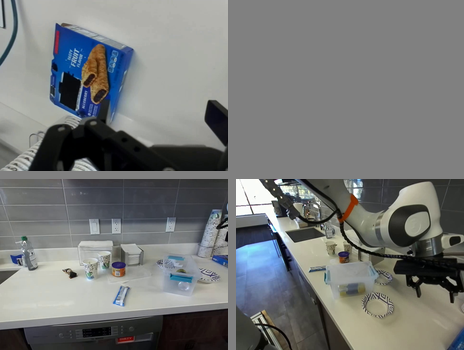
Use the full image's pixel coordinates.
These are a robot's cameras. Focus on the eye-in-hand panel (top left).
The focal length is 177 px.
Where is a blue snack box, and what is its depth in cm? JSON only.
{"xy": [89, 72], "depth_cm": 34.2}
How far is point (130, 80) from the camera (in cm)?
37.8
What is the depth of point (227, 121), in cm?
12.7
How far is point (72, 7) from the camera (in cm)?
36.4
